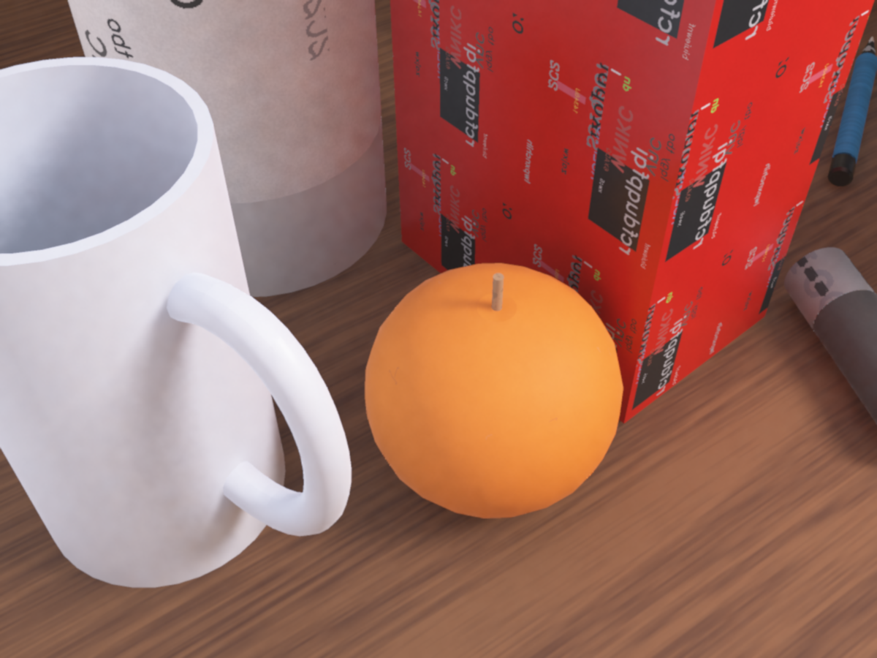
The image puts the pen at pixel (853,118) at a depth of 37 cm.
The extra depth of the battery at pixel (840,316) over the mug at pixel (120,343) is 10 cm.
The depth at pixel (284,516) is 23 cm.
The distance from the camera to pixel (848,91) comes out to 40 cm.
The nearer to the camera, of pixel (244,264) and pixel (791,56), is pixel (791,56).
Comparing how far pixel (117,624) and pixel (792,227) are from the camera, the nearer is pixel (117,624).
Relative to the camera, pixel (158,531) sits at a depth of 23 cm.
